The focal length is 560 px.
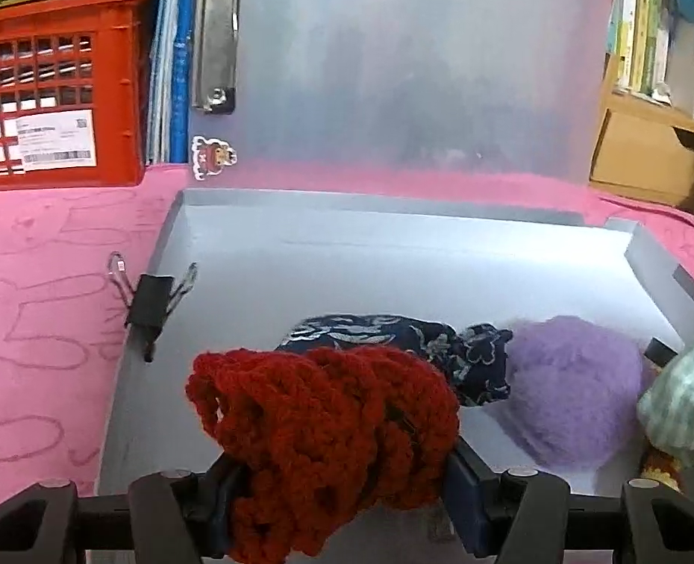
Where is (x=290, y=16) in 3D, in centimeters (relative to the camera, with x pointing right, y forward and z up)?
(-3.8, 34.7, 18.0)

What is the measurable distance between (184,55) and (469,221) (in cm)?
22.7

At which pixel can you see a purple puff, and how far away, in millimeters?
[571,397], 205 millimeters

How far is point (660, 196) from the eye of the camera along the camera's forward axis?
47.6 cm

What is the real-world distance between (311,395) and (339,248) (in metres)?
0.204

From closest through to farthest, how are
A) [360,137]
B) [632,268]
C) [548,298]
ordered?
[548,298], [632,268], [360,137]

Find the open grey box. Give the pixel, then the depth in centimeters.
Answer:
[355, 262], 30.7 centimeters

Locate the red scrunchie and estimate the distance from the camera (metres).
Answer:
(325, 434), 0.112 metres

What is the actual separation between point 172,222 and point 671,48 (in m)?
0.510

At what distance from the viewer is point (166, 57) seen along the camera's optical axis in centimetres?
36.0

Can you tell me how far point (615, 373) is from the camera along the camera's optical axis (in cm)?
21.1

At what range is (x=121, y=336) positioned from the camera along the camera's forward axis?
0.244 metres

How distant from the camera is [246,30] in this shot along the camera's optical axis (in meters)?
0.341

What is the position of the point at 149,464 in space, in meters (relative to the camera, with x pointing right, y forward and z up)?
(-0.072, 0.185, -0.065)

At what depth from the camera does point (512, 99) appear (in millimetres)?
409

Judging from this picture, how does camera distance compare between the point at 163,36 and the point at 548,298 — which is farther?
the point at 163,36

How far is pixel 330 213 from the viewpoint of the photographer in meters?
0.317

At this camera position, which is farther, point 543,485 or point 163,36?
point 163,36

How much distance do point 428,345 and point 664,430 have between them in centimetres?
10.0

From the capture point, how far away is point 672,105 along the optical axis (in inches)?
18.86

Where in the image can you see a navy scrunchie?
(392, 341)
